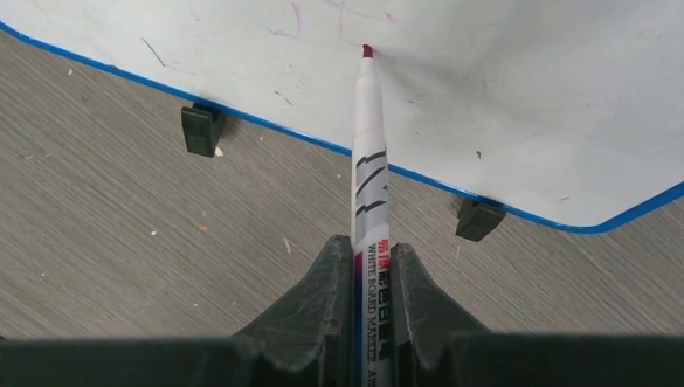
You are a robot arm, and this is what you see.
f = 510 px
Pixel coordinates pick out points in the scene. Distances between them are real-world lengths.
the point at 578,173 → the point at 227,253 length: 7.6 inches
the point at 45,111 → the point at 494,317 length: 10.7 inches
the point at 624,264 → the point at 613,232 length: 0.8 inches
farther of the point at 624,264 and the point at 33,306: the point at 33,306
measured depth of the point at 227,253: 11.6 inches
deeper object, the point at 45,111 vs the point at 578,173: the point at 45,111
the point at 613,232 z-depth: 10.2 inches
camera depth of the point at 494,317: 11.3 inches
